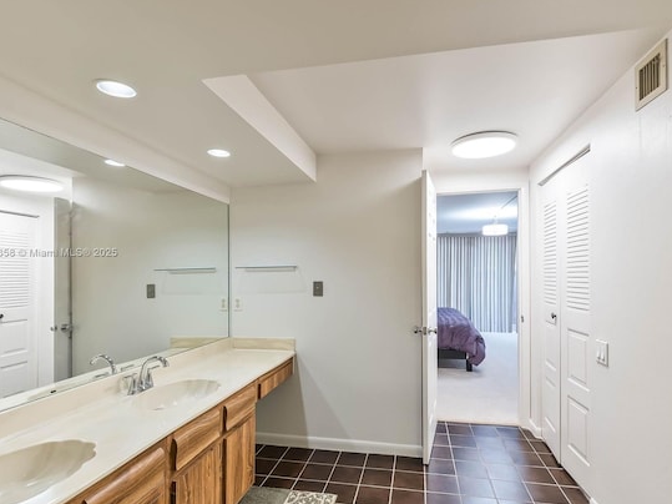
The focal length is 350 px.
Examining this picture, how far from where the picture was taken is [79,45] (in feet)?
3.88

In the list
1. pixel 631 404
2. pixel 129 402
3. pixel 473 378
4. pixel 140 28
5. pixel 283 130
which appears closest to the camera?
pixel 140 28

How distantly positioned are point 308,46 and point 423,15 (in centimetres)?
38

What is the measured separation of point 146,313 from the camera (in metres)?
2.36

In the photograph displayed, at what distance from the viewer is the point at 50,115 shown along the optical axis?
5.14 feet

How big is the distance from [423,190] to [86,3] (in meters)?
2.02

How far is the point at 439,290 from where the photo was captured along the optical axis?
7.95m

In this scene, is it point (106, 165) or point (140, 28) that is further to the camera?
point (106, 165)

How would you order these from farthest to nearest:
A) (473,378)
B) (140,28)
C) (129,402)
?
1. (473,378)
2. (129,402)
3. (140,28)

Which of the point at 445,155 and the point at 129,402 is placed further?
the point at 445,155

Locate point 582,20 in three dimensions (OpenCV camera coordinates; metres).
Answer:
(0.73, -0.68, 0.98)

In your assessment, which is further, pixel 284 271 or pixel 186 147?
pixel 284 271

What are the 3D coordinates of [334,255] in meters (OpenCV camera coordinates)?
(0.00, 0.03, 2.87)

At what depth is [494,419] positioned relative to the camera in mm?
3224

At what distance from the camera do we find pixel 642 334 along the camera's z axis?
58.3 inches

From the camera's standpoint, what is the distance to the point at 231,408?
1.97 meters

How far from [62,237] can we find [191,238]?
3.35ft

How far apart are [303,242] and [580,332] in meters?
2.09

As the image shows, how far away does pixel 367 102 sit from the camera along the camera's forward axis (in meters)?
1.98

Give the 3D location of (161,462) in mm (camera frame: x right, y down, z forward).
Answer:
(-695, 843, 1432)

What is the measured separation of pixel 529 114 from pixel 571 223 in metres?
0.78

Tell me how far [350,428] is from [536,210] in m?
2.39

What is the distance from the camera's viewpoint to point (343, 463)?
259cm
